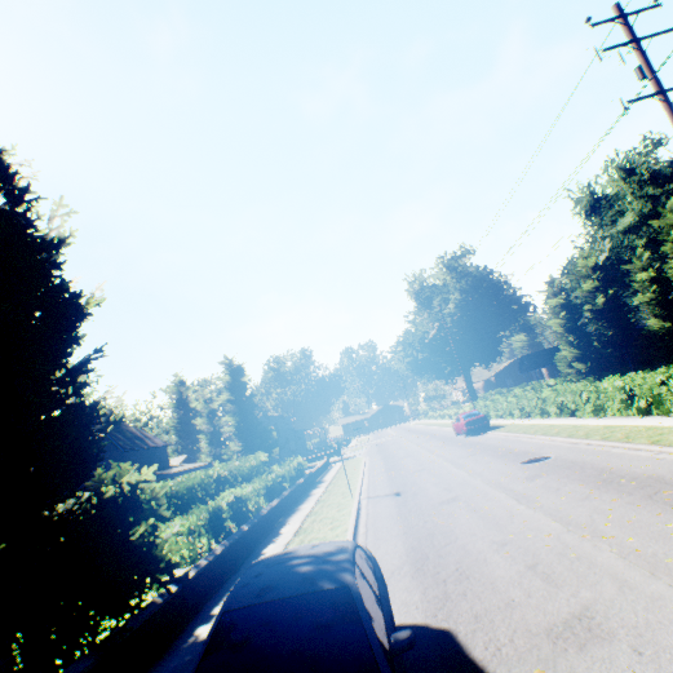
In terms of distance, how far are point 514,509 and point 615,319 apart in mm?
40345

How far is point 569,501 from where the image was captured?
9.28m

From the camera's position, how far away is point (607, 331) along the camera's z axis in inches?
1679

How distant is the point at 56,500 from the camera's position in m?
7.90

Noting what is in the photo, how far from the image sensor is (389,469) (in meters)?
24.0

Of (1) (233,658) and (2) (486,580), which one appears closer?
(1) (233,658)

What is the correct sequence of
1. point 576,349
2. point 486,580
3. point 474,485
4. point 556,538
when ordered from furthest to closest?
point 576,349, point 474,485, point 556,538, point 486,580

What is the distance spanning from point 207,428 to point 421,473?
188ft

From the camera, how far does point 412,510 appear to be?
41.4 ft

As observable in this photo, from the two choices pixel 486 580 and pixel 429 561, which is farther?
pixel 429 561

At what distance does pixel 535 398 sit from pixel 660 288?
28330 millimetres

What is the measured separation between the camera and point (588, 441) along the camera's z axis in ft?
49.2

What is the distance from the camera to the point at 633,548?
6280 millimetres

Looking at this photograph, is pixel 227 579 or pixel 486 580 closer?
pixel 486 580

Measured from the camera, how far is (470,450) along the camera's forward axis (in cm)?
2222

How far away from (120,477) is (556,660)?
871 centimetres

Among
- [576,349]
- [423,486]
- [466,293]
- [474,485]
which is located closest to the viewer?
[474,485]

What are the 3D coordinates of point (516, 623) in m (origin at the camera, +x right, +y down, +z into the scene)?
(2.30, 3.69, 5.24)

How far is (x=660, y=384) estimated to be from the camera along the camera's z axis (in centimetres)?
1625

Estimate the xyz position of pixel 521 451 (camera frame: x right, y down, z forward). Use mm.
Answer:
(7870, 4925, 17468)

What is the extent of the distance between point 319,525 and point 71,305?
10.2m

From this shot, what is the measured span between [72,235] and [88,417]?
4131 mm

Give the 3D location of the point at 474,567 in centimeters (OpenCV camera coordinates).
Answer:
(245, 411, 725)
